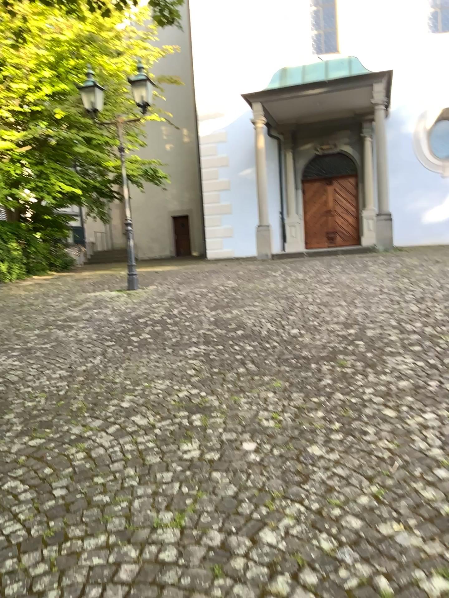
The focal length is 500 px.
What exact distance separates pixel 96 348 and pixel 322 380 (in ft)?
8.06

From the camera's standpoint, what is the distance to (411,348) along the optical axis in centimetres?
375

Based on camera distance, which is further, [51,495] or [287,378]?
[287,378]

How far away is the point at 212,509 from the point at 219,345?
245cm

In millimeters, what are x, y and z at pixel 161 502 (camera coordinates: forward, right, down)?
(2111, -264, 891)

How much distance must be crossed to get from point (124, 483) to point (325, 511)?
93 cm

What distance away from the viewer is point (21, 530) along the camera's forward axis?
201 centimetres

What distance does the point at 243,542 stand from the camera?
1.80 meters

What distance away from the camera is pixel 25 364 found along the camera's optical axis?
174 inches

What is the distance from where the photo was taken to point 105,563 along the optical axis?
1753mm

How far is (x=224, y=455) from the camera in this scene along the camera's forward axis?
8.08 ft

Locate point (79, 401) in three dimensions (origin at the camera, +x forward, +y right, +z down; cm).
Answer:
(343, -99, 76)

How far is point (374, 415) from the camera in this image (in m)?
2.71

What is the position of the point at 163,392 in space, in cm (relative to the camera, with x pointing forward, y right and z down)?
(345, -42, 69)

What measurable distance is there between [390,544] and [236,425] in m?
1.20

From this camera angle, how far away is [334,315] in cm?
490

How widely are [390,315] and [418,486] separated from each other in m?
2.77

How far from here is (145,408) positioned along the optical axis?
3.19 metres

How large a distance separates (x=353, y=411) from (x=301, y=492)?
0.86 metres
